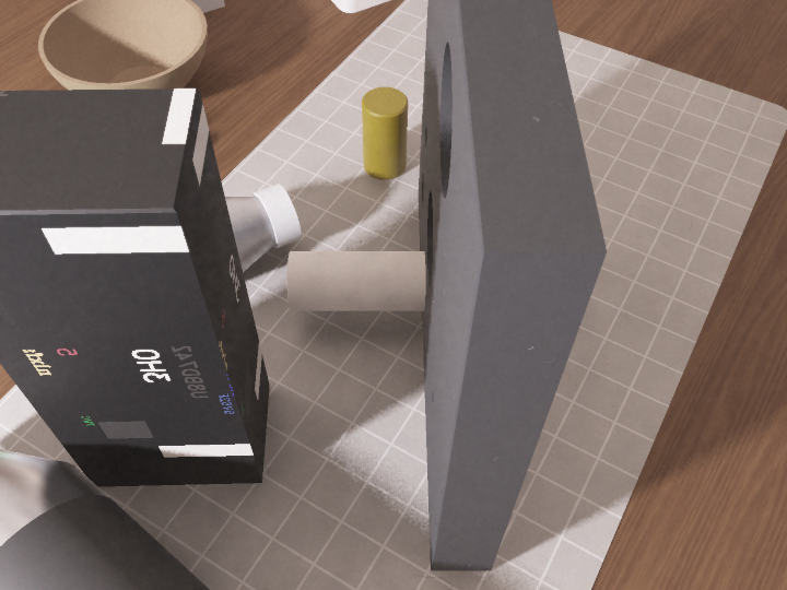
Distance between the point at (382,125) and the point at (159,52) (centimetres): 18.0 cm
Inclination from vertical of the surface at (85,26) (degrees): 26 deg
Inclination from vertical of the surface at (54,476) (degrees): 43 deg
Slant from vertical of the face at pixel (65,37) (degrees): 23 deg
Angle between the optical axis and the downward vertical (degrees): 36 deg
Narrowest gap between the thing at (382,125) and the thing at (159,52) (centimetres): 10.6 cm
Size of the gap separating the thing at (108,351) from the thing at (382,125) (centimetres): 14.3 cm
